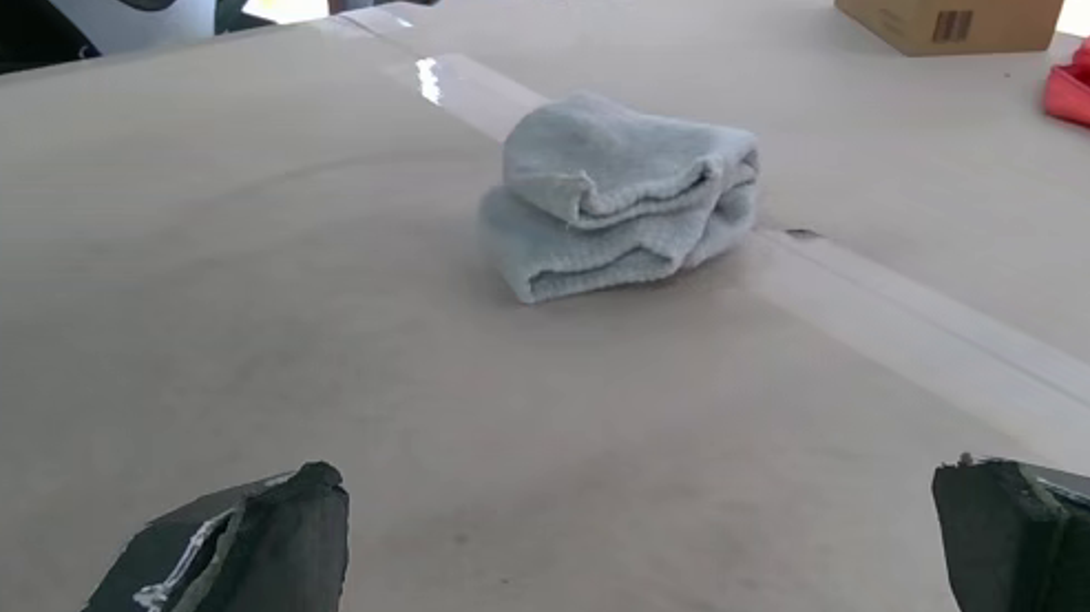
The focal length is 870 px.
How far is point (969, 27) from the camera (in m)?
0.568
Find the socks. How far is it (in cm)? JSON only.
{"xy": [624, 199], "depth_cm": 31.5}
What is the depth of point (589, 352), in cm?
29.9
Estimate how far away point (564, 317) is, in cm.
31.8
